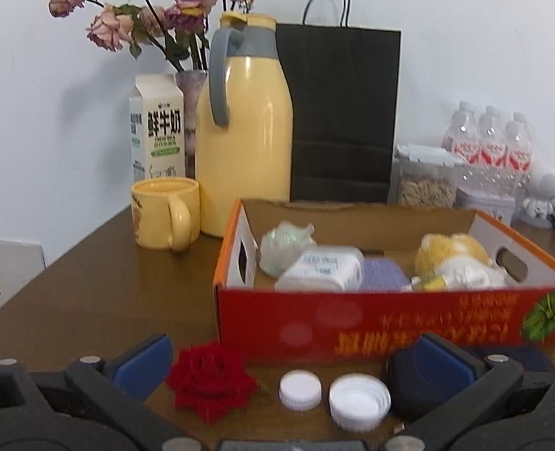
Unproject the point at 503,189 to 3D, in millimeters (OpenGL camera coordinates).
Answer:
(450, 76, -667)

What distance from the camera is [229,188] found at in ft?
1.66

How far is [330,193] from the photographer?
64.5cm

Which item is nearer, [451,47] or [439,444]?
[439,444]

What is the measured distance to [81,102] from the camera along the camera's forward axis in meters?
0.74

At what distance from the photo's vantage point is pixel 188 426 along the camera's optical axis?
21.9 cm

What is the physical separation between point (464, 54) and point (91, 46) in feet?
2.56

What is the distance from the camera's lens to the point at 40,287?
0.37 metres

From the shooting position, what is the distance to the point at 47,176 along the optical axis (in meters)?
0.80

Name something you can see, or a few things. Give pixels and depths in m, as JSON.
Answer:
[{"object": "red cardboard box", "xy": [395, 318], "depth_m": 0.264}, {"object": "table", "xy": [92, 305], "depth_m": 0.351}]

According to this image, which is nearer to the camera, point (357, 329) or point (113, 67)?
point (357, 329)

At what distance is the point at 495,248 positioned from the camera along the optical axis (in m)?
0.42

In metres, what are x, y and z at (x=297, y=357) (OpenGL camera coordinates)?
(0.015, -0.100, -0.276)

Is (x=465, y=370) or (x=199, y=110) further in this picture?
(x=199, y=110)

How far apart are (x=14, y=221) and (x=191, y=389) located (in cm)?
91.3

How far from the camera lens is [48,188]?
81.1cm

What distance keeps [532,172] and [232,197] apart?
0.61m

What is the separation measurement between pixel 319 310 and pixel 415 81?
1.923ft
